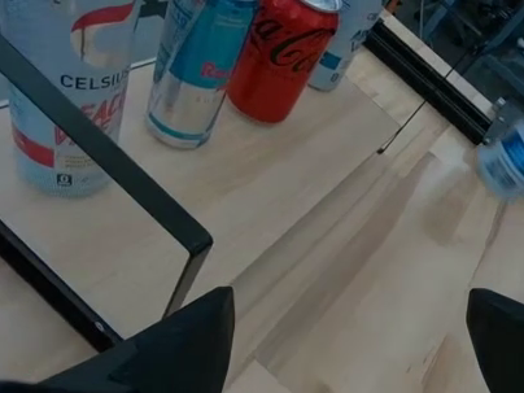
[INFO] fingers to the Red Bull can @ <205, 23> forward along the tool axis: 18.6cm.
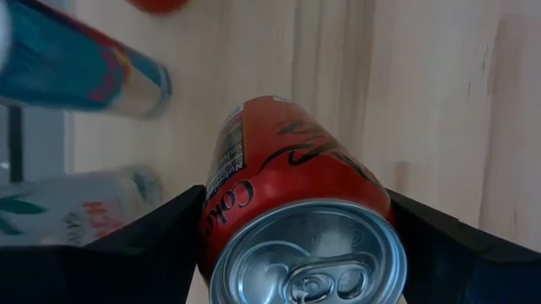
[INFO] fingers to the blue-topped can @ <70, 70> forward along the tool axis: 3.9cm.
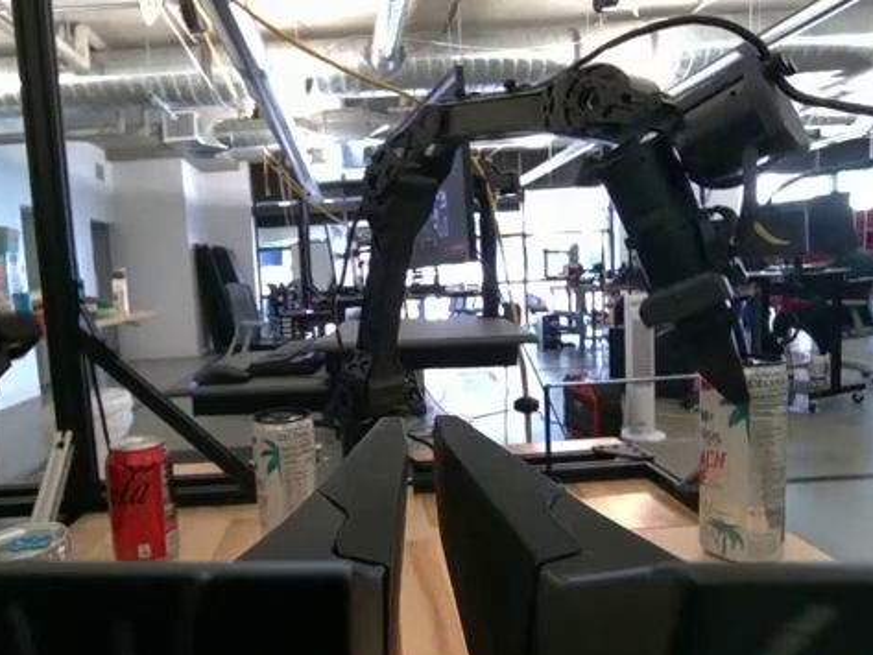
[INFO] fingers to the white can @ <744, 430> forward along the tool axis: 29.0cm.
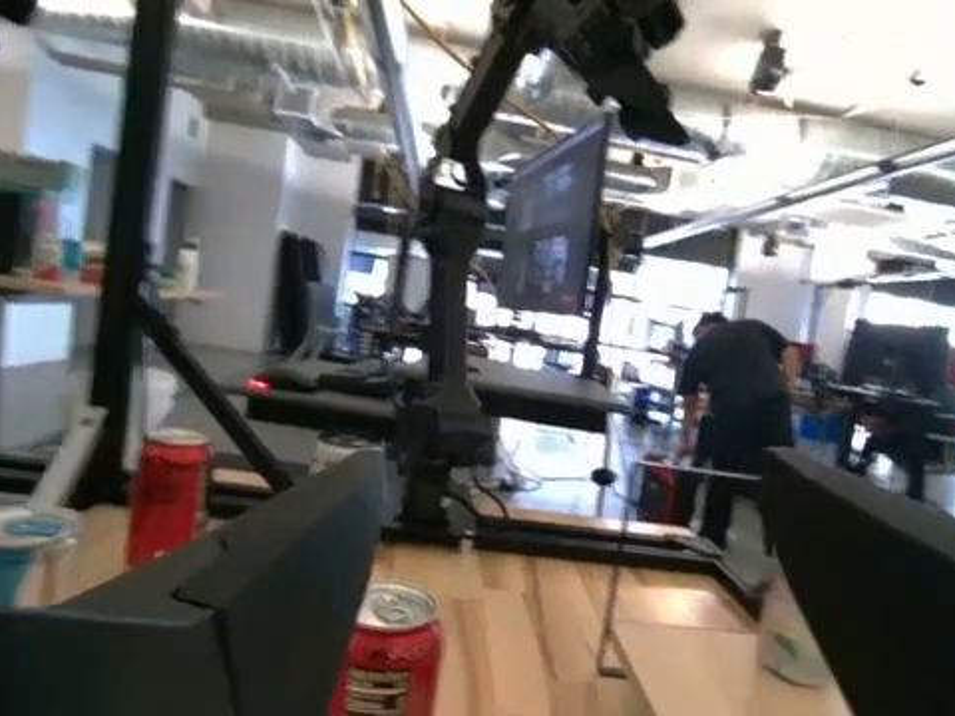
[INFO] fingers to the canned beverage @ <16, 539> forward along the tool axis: 16.9cm.
